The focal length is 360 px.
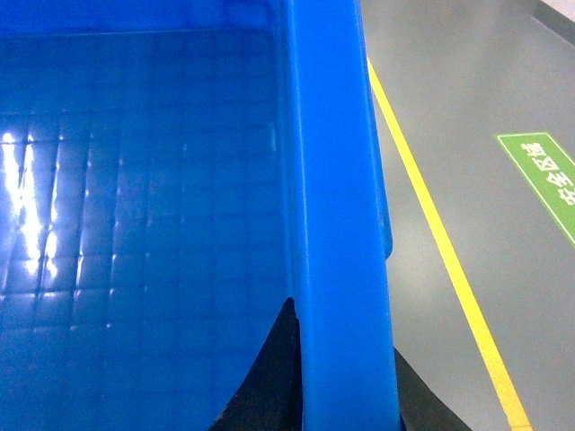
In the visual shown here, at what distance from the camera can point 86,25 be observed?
0.260 m

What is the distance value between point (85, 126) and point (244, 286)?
16.0 centimetres

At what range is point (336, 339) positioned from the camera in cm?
6.5

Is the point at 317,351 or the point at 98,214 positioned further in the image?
the point at 98,214

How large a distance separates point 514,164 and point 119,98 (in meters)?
1.795

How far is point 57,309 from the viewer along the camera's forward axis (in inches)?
8.66

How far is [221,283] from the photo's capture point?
222mm

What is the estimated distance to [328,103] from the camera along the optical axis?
7.5 cm

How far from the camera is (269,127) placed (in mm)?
249

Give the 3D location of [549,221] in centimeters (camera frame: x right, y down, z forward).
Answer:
(102.4, -0.5, 143.8)

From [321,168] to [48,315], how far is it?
0.224 meters

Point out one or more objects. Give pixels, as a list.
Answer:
- green sign (549, 175)

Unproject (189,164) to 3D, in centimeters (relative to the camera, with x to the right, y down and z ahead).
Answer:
(-7.0, -3.9, 24.2)

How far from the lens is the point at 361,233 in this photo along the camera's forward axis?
68 mm

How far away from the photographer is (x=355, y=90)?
75 mm

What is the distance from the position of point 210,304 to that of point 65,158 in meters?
0.145
